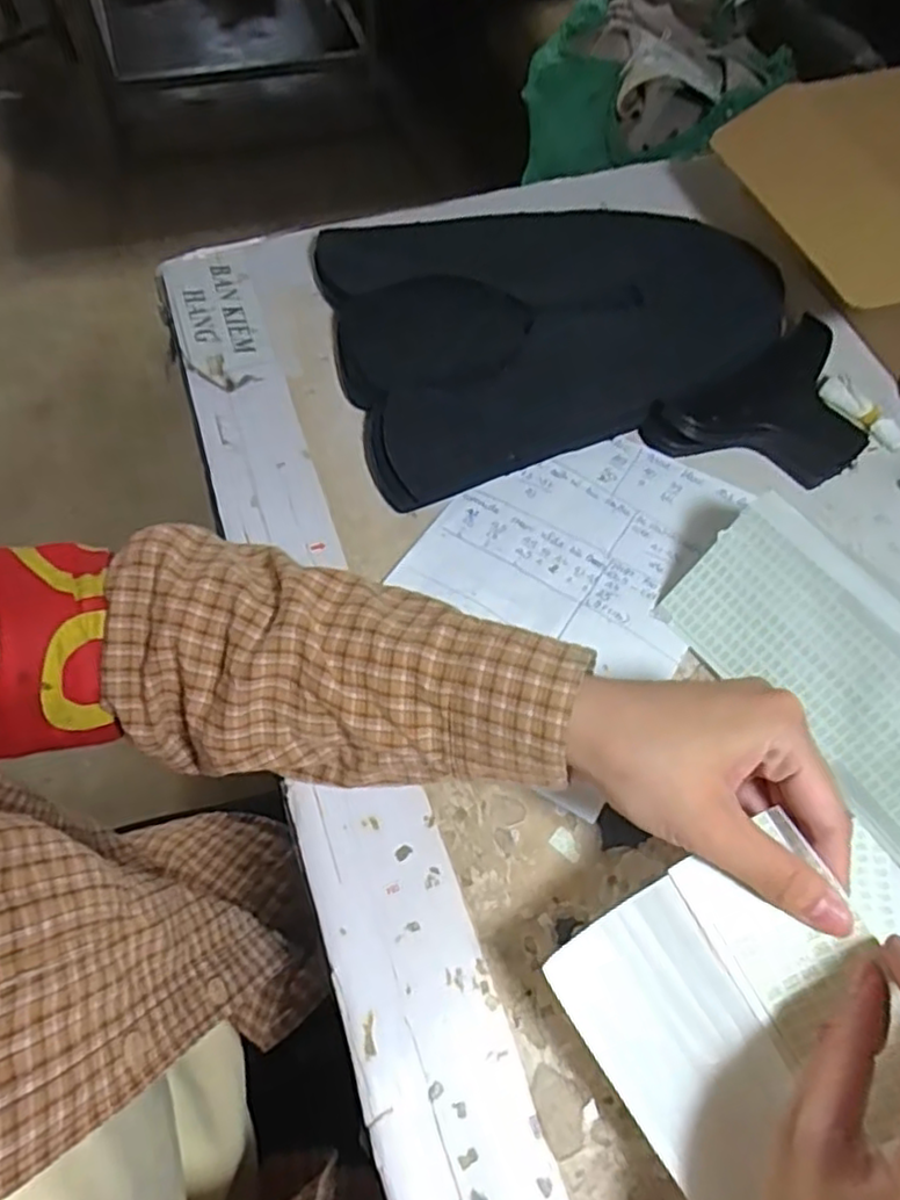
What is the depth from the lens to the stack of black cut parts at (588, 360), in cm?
45.6
